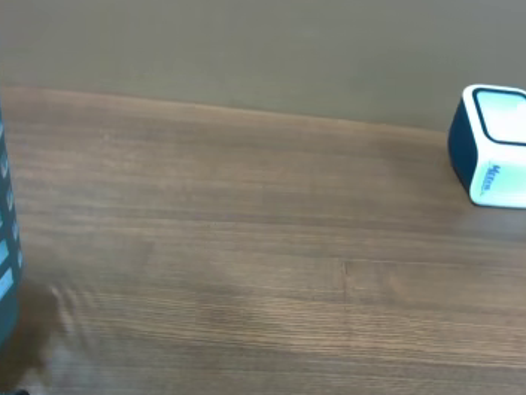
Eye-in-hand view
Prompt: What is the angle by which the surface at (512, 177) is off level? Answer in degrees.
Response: 88°

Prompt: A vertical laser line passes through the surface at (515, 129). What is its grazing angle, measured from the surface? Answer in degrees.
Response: 72°

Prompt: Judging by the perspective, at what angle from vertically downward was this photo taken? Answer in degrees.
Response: 55°

